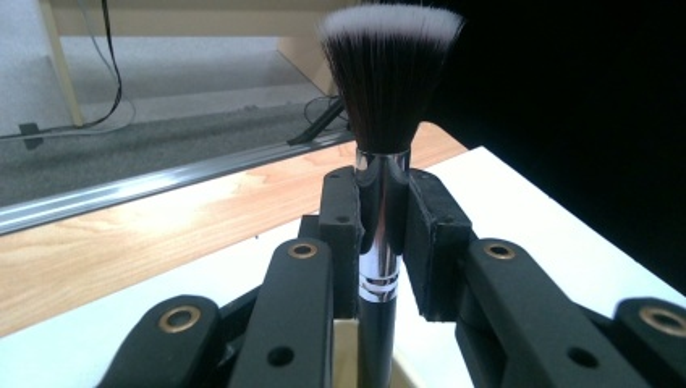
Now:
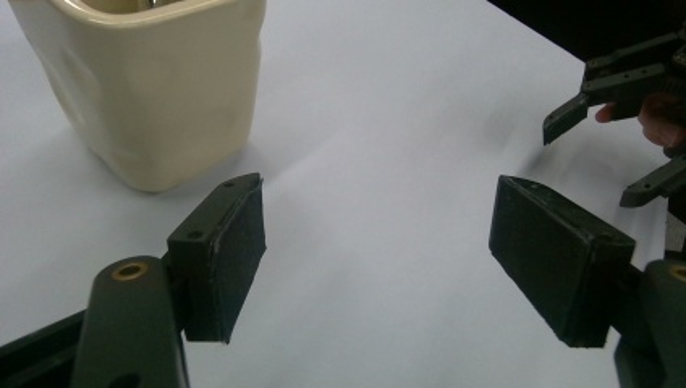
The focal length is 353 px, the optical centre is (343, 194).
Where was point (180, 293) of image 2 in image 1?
on the gripper
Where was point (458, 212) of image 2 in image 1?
out of view
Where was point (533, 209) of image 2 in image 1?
on the gripper
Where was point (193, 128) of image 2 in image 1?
out of view
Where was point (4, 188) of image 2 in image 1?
out of view
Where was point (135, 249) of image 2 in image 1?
out of view
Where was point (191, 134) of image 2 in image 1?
out of view
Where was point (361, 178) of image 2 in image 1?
out of view
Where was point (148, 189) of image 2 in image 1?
out of view
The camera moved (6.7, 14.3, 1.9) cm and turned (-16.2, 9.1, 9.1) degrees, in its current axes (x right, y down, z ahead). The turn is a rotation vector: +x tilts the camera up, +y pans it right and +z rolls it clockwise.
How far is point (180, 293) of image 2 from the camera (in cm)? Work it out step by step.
In image 1: it moves with the camera, so can't triangulate
Depth by eye: about 7.0 cm
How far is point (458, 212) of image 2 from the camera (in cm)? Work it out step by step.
In image 1: out of view, so can't triangulate
Depth by eye: about 25.6 cm
